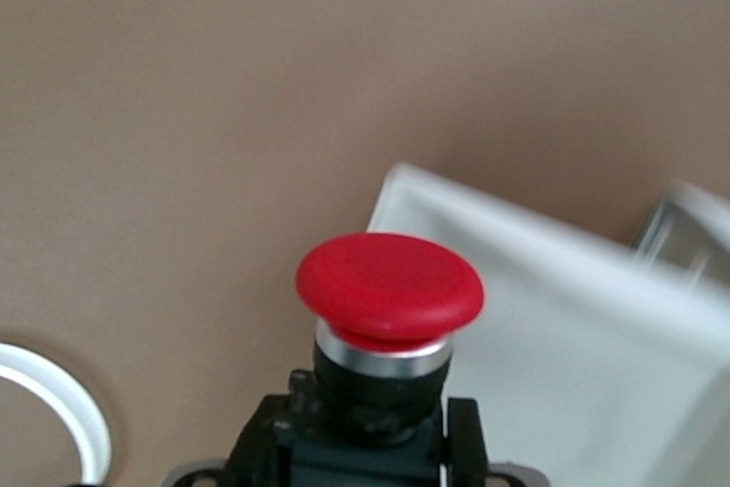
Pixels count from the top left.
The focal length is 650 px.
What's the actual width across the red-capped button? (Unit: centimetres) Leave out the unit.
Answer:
3.7
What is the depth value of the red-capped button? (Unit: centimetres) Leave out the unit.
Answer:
12.8
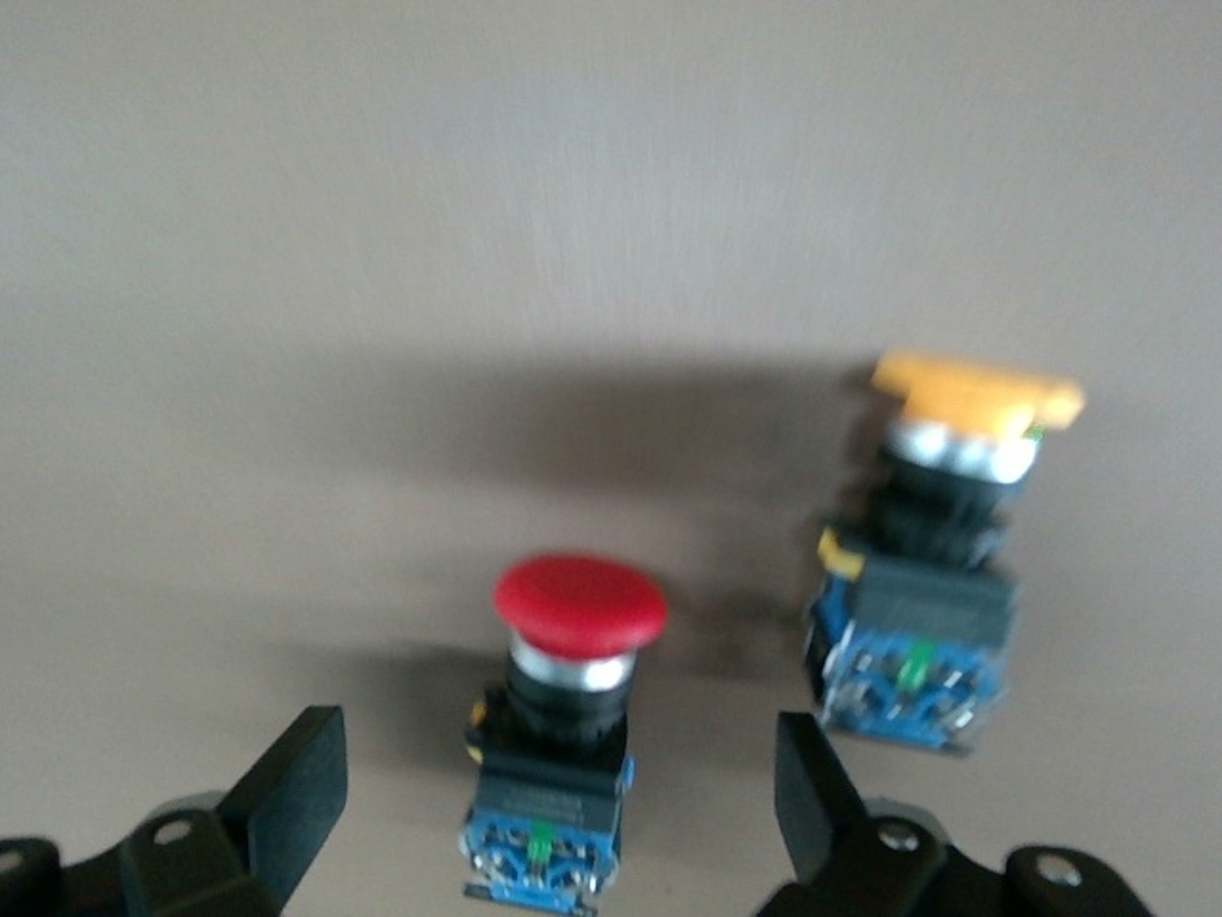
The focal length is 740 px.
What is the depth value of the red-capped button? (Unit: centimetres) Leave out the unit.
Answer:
16.1
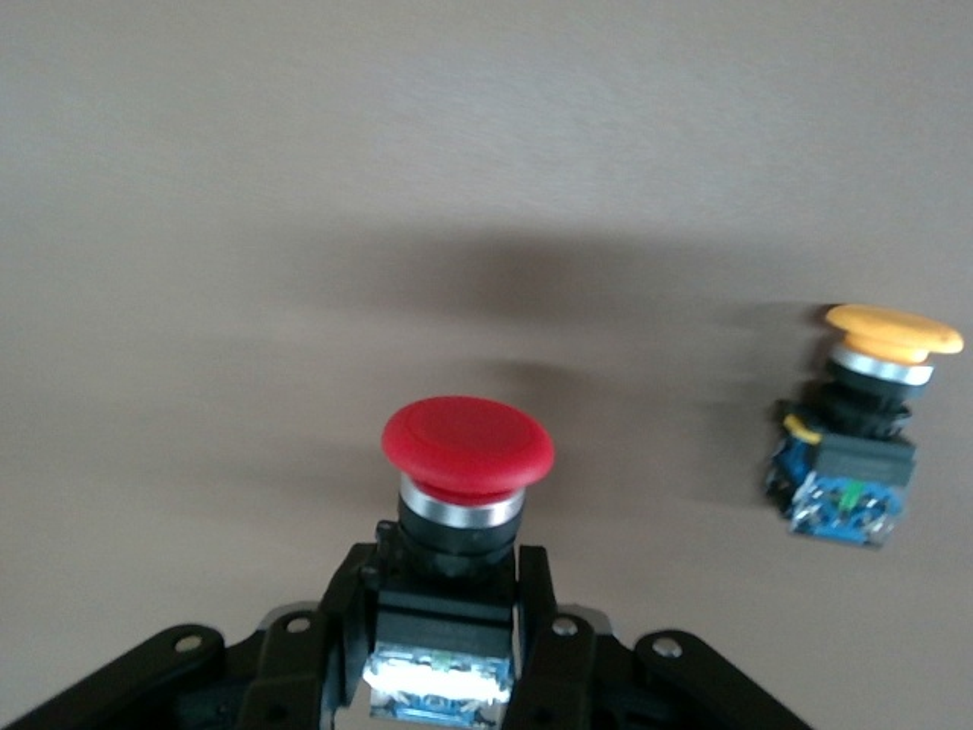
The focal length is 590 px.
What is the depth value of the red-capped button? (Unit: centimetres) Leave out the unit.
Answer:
12.9
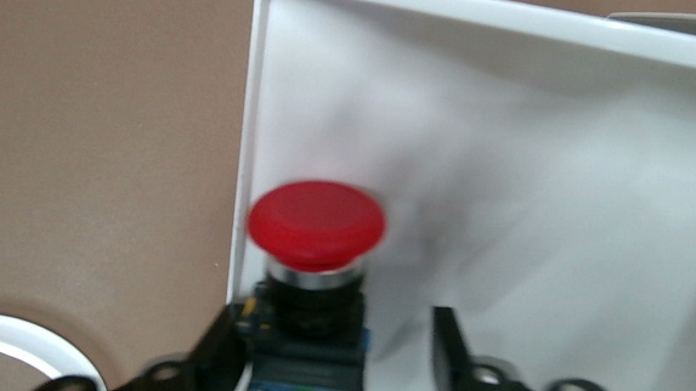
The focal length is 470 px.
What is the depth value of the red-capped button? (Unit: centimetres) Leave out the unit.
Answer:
13.1
